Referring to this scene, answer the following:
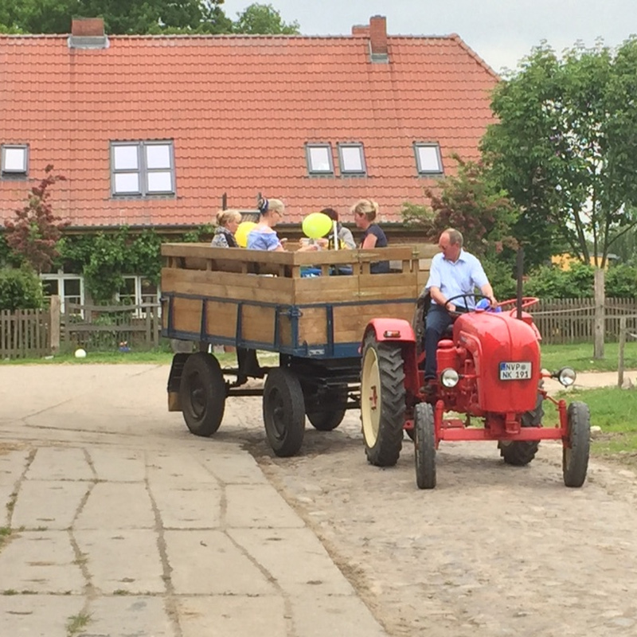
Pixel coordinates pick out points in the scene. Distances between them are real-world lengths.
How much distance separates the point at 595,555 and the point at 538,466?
4056 mm

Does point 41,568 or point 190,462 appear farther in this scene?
point 190,462

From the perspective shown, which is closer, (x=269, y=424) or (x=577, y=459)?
(x=577, y=459)

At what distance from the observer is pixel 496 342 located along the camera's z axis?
1193 centimetres

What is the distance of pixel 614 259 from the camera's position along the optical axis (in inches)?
2354

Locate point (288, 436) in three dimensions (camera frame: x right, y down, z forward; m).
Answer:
(-0.27, 1.07, 14.73)

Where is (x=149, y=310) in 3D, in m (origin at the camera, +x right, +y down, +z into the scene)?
(-3.72, -0.17, 35.81)

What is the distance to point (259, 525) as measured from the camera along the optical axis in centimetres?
1055

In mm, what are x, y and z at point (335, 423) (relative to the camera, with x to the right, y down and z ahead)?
(181, 1108, 17266)

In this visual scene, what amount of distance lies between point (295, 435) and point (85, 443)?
2073mm

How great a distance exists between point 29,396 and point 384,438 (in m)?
9.77

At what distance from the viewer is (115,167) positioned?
4156 centimetres

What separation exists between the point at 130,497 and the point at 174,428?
611cm

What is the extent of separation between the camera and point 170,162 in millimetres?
41875

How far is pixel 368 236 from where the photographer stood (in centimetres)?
1555

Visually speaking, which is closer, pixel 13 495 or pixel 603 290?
pixel 13 495

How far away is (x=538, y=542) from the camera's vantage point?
972 cm

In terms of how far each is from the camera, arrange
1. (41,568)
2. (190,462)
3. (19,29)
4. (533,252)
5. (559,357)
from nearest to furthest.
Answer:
(41,568), (190,462), (559,357), (533,252), (19,29)

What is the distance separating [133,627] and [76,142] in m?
35.6

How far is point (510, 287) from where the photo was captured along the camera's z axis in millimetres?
36625

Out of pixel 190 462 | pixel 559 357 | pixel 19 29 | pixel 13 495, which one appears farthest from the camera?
pixel 19 29

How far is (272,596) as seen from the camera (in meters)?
8.22

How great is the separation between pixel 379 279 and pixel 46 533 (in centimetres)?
572
